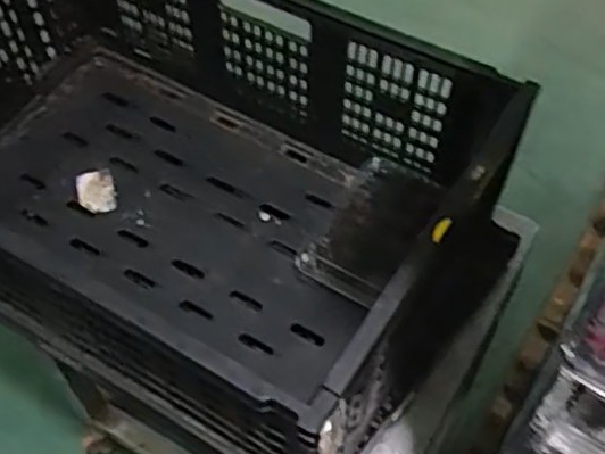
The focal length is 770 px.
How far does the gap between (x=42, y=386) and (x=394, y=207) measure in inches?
34.00

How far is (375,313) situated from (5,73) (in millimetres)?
625

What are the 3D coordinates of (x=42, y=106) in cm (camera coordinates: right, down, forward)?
(-34.2, -15.9, 100.6)

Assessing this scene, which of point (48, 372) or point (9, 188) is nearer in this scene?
point (9, 188)

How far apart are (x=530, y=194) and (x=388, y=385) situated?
1.112 m

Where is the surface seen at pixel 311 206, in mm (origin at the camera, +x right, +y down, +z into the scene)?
(9, -24, 881)

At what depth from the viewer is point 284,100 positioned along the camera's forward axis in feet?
2.990

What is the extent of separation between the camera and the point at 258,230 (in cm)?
88.2

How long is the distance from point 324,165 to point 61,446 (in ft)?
2.574

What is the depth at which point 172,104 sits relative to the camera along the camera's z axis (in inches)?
40.04

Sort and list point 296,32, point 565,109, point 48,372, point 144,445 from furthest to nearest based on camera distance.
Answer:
1. point 565,109
2. point 48,372
3. point 144,445
4. point 296,32

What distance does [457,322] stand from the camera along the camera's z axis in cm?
84.7

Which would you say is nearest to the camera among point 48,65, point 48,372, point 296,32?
point 296,32

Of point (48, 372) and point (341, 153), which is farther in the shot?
point (48, 372)

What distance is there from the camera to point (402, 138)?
0.835 m

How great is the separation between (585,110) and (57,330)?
1.353m

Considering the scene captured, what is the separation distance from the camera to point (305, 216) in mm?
878

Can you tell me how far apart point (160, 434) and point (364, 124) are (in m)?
0.650

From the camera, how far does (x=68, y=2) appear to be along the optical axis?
0.989m

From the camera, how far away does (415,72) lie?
2.471 feet

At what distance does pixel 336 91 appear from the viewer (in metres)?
0.849

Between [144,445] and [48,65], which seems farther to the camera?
[144,445]

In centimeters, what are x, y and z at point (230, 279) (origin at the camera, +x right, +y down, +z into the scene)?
(-8.0, 5.8, 84.6)
